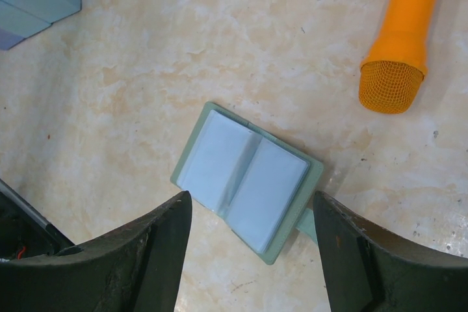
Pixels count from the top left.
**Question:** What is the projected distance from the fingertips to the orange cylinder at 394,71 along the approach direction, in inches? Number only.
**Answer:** 3.9

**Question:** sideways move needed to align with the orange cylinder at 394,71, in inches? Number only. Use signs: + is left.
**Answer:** -4.0

